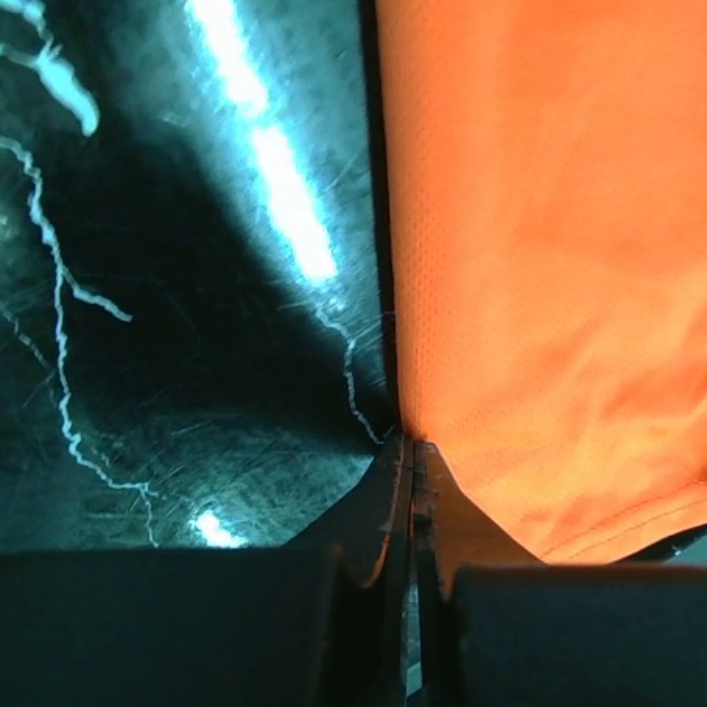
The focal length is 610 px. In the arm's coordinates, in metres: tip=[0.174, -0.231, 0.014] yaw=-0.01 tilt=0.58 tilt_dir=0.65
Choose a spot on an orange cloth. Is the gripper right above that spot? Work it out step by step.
Orange cloth: at (612, 167)
Where the gripper would land: (410, 452)
Gap right in the picture ~ 0.049 m
Gap up in the picture ~ 0.065 m
Picture right, in the arm's axes = (cos(yaw), sin(yaw)) = (cos(-0.01), sin(-0.01)) = (1.000, -0.010)
Picture up, in the arm's axes = (-sin(yaw), cos(yaw)) = (0.010, 1.000)
Move = gap right * picture right + gap up * picture up = 0.049 * (1.000, -0.010) + 0.065 * (0.010, 1.000) = (0.050, 0.065) m
New position = tip + move = (0.174, -0.231) + (0.050, 0.065) = (0.224, -0.166) m
Length of the move = sqrt(0.050**2 + 0.065**2) = 0.082 m
Lined up (within 0.02 m)? 0.082 >= 0.02, so no
